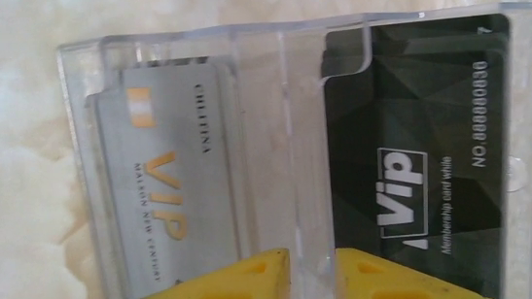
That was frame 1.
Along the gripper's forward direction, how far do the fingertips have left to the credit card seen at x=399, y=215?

2.1 centimetres.

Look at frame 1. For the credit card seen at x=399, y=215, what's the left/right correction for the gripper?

Right: 2.5 centimetres.

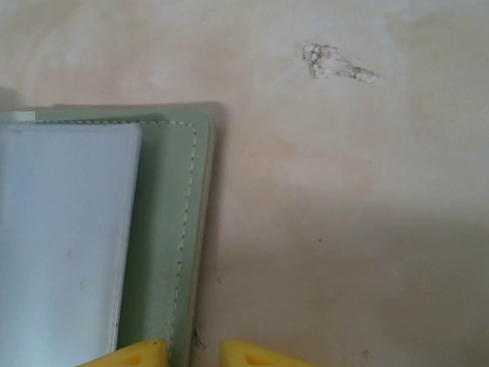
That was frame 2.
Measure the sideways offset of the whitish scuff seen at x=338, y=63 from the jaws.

Right: 3.0 centimetres.

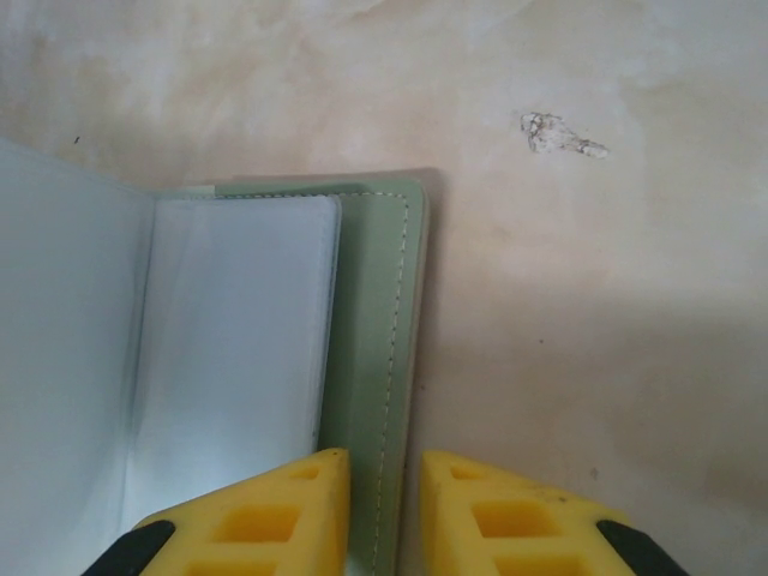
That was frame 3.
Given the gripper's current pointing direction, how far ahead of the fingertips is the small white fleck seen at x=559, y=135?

2.1 centimetres.

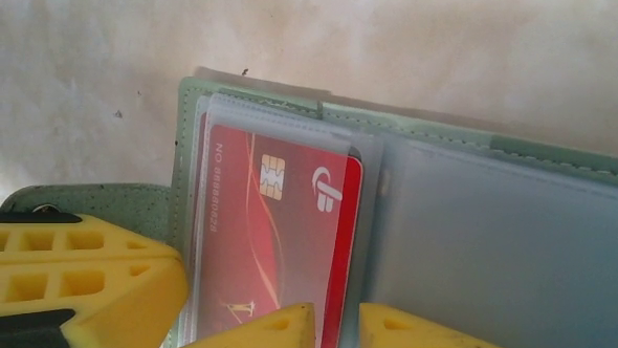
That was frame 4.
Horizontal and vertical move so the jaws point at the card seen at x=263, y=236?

Left: 2.0 centimetres; up: 0.6 centimetres.

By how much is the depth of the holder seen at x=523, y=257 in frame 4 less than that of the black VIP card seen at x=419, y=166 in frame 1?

3.1 centimetres.

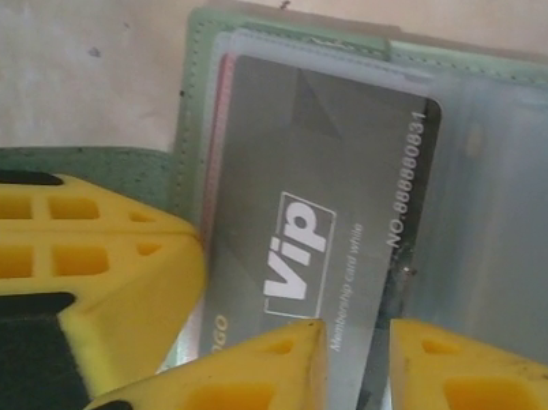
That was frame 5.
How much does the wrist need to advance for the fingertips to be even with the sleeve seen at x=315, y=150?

3.5 centimetres.

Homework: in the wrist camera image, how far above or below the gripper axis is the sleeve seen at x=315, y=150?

Up: 2.1 centimetres.

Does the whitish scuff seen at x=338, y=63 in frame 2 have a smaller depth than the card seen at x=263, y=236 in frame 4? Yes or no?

Yes.

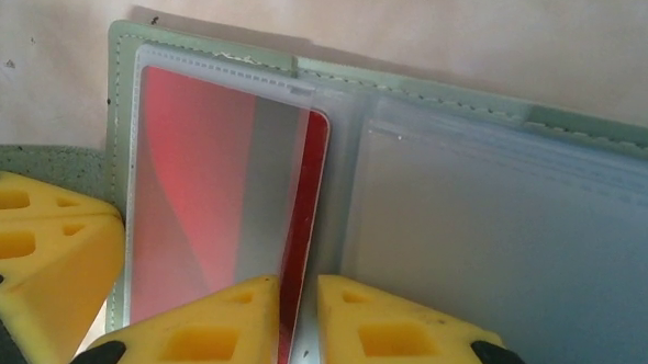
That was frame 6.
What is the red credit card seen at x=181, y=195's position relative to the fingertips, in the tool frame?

Left: 3.0 centimetres; up: 0.9 centimetres; forward: 2.5 centimetres.

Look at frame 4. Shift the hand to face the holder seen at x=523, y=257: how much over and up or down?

Right: 3.4 centimetres; up: 2.5 centimetres.

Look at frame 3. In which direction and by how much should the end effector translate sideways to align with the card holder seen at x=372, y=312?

Left: 0.3 centimetres.

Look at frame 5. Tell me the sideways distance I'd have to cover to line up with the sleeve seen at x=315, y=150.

Left: 0.9 centimetres.

